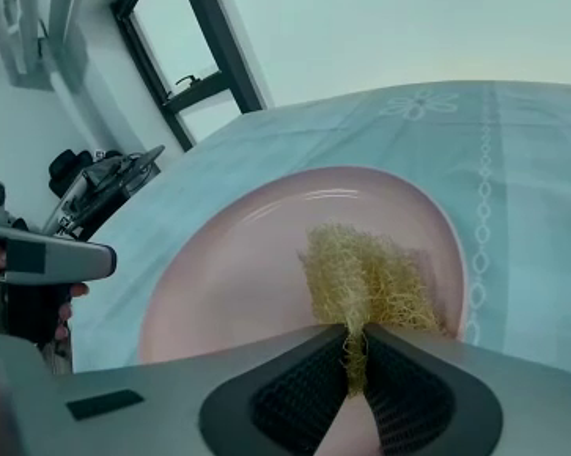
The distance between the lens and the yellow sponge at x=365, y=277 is 0.113 meters.
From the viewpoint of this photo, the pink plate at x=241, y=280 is 0.232 meters away.
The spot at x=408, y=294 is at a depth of 0.108 meters.
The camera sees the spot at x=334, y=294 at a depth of 0.117 meters.
